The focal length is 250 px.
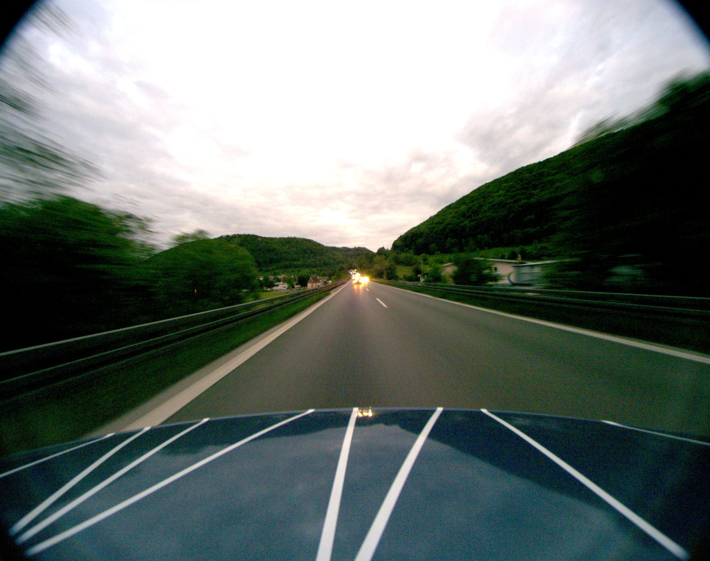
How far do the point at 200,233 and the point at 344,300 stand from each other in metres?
12.9

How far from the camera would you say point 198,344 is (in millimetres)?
5339

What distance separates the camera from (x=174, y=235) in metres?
20.2

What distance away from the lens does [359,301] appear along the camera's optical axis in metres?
19.4

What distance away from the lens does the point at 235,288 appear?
72.7 feet

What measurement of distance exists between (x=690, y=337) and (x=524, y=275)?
39.0m

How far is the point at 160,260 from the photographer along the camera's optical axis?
19.6 metres

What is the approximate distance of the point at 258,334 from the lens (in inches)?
310

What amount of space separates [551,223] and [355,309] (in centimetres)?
1165

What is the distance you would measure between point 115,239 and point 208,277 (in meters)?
5.68

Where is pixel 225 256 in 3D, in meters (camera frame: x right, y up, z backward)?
(-11.71, 2.35, -22.20)

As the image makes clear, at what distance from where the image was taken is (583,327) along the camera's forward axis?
716 centimetres

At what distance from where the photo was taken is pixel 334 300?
2059 cm

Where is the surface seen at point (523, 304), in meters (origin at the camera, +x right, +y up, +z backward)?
(6.48, -0.82, -9.64)

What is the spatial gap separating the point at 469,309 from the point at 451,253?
12.8 m

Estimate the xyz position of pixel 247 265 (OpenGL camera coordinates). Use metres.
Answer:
(-9.02, 1.49, -20.60)

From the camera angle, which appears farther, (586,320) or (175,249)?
(175,249)

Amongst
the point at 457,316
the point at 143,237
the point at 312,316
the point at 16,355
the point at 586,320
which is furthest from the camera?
the point at 143,237

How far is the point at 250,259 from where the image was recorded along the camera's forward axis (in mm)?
20740

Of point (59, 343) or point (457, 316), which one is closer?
point (457, 316)

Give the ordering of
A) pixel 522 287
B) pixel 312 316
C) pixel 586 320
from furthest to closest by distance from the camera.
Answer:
1. pixel 522 287
2. pixel 312 316
3. pixel 586 320

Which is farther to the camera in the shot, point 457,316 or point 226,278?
point 226,278

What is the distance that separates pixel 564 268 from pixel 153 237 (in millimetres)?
28397
